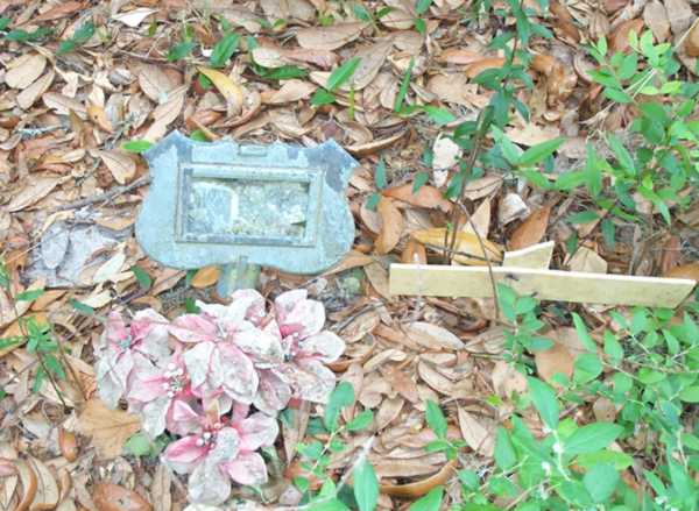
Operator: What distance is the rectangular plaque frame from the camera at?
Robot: About 34.3 inches
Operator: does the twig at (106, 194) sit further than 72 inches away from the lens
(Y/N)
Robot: N
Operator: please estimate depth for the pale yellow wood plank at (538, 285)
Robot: About 36.0 inches
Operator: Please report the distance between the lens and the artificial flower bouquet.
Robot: About 31.5 inches
